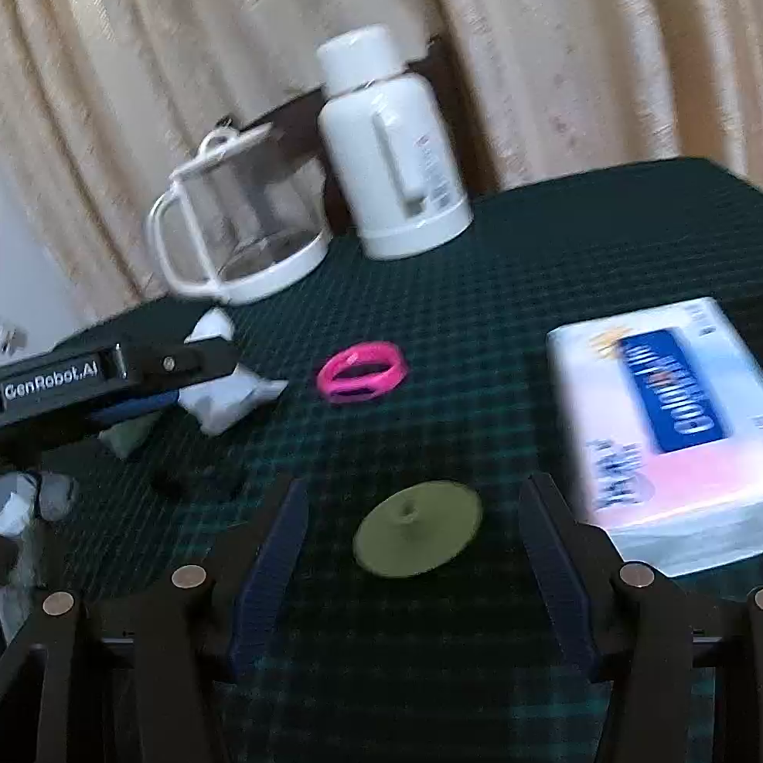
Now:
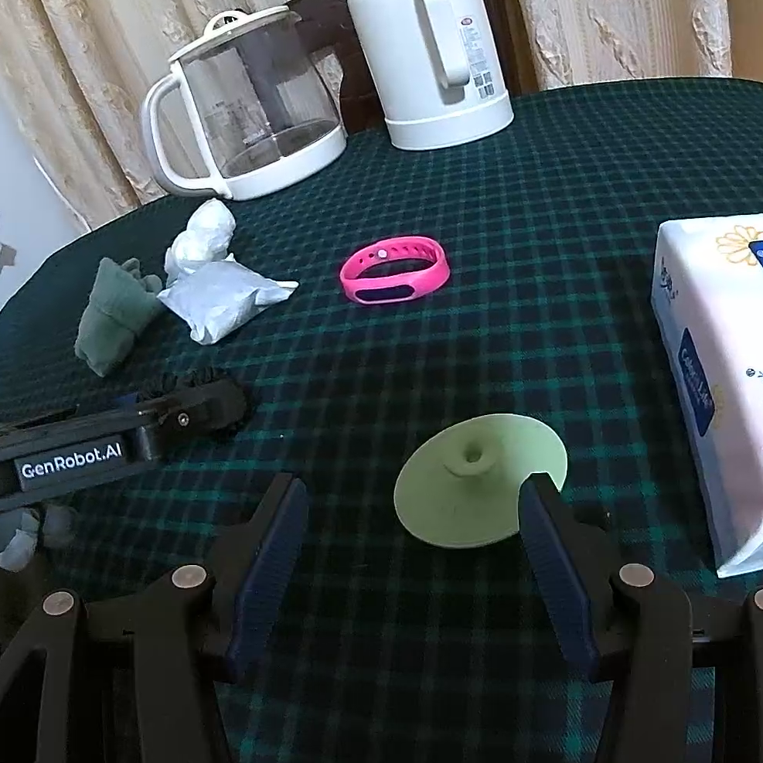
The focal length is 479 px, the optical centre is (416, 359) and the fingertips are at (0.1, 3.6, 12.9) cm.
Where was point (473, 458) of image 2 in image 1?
[409, 511]
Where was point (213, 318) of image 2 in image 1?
[218, 413]
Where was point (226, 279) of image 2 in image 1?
[228, 379]
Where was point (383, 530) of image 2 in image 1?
[346, 568]
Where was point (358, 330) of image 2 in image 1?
[332, 422]
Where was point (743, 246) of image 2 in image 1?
[609, 345]
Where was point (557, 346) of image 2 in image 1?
[483, 428]
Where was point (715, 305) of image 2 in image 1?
[577, 394]
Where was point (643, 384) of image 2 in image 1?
[544, 454]
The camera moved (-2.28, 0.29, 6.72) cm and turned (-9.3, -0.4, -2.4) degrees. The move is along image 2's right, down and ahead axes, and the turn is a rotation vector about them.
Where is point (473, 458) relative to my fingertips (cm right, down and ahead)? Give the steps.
In image 1: (409, 511)
Lens distortion: small
With the camera's turn undone = (409, 511) rotated by (9.3, 0.4, 2.4) degrees = (408, 429)
Parallax in x = 408 - 473 = -65 px
Pixels from centre = 408 - 416 = -8 px
Depth = (focal length * move right - pixels from centre * move ahead) / parallax = (479 * (-2.28) - (-8) * 6.72) / (-65) = (-1092.12 - (-53.76)) / (-65) = -1038.36 / (-65) = 16.0 cm
Right of the camera = (x - centre x) * depth / focal length = (473 - 416) * 16.0 / 479 = 1.9 cm
Down from the camera = (y - centre y) * depth / focal length = (458 - 359) * 16.0 / 479 = 3.3 cm
From the fingertips = (right, down, depth) - fingertips = (1.9, 3.3, 16.0) - (0.1, 3.6, 12.9) = (1.8, -0.3, 3.1) cm
Between the fingers? no
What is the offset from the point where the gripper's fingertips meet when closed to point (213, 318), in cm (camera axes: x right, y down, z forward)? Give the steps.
In image 1: (218, 413)
Lens distortion: too large to triangulate
Estimated depth: about 24.5 cm
Right of the camera: about -11.1 cm
Down from the camera: about -2.2 cm
From the fingertips = (right, down, depth) - fingertips = (-11.1, -2.2, 24.5) - (0.1, 3.6, 12.9) = (-11.2, -5.8, 11.6) cm
Between the fingers? no
